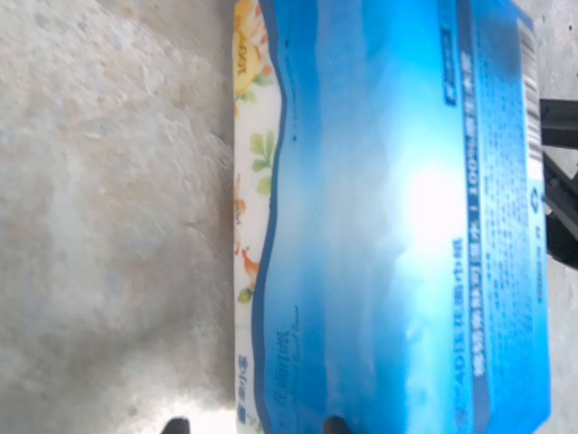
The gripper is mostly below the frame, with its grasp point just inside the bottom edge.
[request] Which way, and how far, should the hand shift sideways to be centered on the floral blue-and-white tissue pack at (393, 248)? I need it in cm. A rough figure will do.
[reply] Should be 3cm right.
